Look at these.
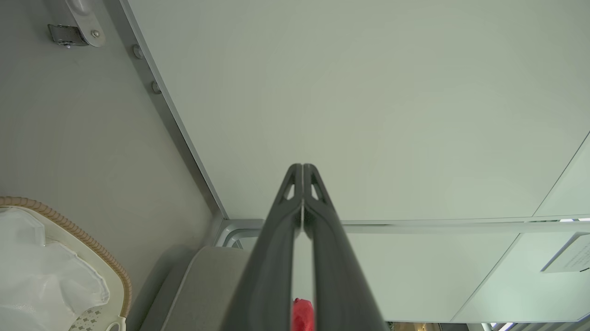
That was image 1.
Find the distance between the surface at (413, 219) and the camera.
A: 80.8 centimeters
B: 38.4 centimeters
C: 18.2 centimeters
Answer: A
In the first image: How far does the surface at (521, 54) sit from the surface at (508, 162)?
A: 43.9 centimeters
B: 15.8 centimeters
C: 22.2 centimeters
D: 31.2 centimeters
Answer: D
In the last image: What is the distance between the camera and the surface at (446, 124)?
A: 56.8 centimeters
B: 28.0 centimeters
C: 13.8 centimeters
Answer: A
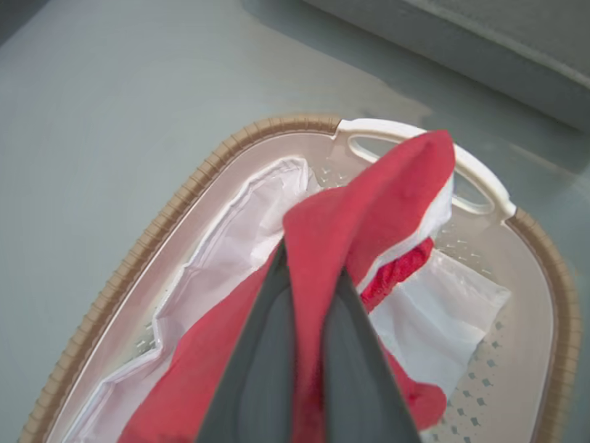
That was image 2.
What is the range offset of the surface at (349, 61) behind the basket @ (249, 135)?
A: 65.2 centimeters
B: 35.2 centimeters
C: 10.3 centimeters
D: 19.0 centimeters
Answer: D
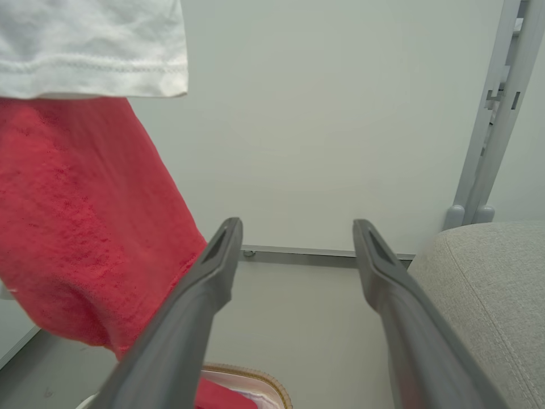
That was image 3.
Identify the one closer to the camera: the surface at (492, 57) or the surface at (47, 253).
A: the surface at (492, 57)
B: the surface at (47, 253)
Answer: B
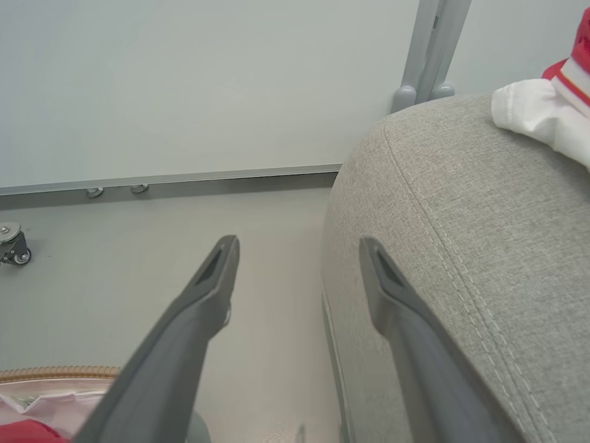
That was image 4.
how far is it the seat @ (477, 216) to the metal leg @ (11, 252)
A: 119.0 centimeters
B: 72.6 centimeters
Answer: B
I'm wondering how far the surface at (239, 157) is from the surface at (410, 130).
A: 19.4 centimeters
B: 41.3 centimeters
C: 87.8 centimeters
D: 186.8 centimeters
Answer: B
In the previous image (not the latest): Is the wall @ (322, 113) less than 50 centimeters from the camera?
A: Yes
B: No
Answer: B
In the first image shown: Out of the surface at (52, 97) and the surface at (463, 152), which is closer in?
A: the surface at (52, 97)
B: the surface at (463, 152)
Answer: A
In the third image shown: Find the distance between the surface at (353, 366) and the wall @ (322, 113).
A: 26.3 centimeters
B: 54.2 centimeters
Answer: B
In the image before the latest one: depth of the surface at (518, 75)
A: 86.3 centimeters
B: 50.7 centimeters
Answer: B
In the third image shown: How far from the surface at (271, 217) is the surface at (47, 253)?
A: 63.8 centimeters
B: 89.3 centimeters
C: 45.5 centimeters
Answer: A
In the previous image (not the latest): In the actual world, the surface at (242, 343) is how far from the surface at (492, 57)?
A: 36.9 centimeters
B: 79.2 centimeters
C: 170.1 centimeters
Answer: B
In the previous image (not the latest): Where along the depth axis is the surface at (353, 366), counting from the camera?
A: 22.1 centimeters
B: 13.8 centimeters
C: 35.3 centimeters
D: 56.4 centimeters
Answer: D
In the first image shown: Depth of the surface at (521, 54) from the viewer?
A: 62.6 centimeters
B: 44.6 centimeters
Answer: B
